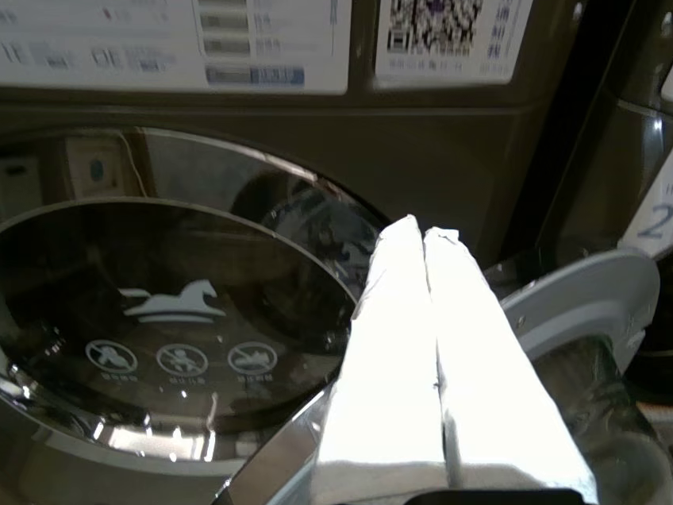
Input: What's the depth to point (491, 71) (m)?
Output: Somewhere near 0.338 m.
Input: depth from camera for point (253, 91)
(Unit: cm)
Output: Around 32.4 cm.
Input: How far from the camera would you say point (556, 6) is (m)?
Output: Estimated at 0.318 m.
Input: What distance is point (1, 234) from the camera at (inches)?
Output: Somewhere near 16.6 in.
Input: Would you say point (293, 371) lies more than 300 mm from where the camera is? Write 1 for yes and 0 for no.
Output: 1
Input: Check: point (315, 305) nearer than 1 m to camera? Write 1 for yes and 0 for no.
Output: 1
